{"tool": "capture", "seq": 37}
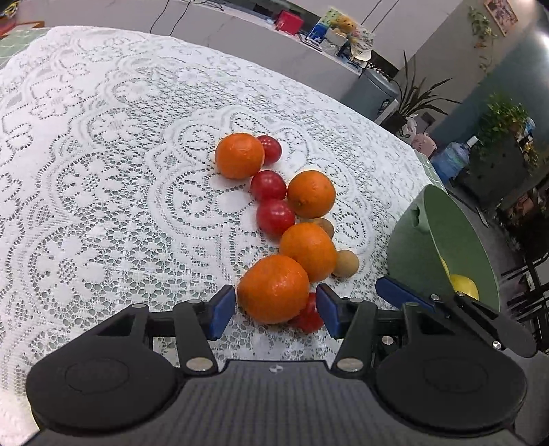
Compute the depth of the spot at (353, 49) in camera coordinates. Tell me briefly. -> That's 134.8 cm.
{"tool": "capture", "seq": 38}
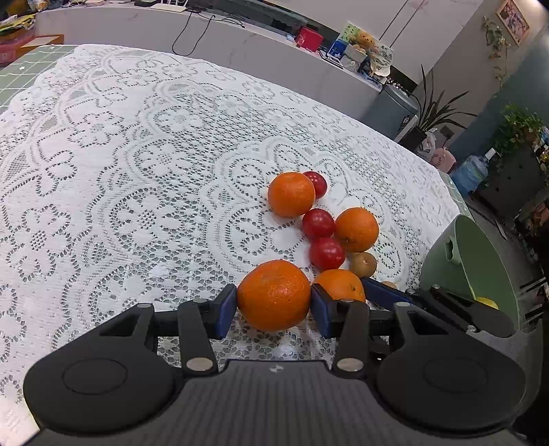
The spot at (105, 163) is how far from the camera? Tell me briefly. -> That's 19.5 cm.
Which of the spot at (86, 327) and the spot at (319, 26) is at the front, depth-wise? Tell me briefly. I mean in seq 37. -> The spot at (86, 327) is in front.
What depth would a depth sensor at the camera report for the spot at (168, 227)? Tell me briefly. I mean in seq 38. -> Roughly 19.2 cm from the viewpoint.
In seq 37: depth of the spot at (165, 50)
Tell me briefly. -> It's about 31.1 cm away.
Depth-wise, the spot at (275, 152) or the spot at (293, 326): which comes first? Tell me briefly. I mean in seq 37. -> The spot at (293, 326).
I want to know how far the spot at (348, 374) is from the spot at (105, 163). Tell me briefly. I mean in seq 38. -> Approximately 24.6 cm.
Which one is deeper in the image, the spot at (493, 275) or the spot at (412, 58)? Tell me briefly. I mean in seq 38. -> The spot at (412, 58) is deeper.
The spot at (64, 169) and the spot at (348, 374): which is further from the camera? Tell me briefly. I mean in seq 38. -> The spot at (64, 169), by depth.
